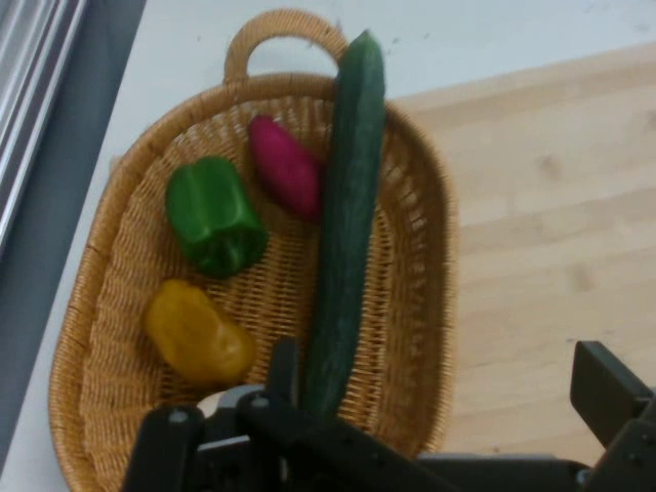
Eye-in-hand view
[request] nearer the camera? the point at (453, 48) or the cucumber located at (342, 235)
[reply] cucumber located at (342, 235)
